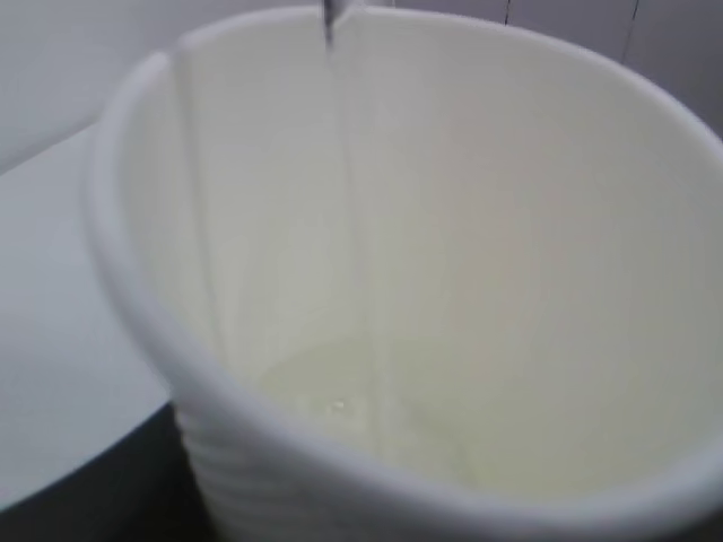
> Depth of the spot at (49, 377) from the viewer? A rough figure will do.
Measured from the camera, the spot at (49, 377) is 11 inches away.
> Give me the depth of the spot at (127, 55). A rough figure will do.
The depth at the spot at (127, 55) is 23 inches.
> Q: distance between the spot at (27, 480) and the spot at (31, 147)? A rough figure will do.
distance from the spot at (27, 480) to the spot at (31, 147) is roughly 14 inches
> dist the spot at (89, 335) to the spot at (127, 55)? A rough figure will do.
distance from the spot at (89, 335) to the spot at (127, 55) is roughly 15 inches
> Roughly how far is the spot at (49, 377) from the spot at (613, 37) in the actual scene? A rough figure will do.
The real-world distance between the spot at (49, 377) and the spot at (613, 37) is approximately 48 inches.
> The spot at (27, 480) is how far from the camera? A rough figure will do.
Measured from the camera, the spot at (27, 480) is 9 inches away.
